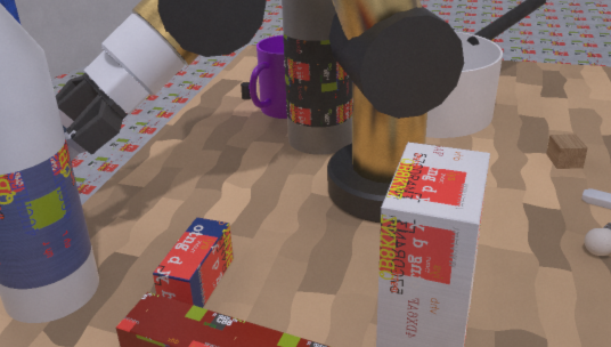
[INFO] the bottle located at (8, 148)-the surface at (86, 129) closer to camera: bottle located at (8, 148)
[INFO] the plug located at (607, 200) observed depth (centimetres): 66
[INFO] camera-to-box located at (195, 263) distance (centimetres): 53
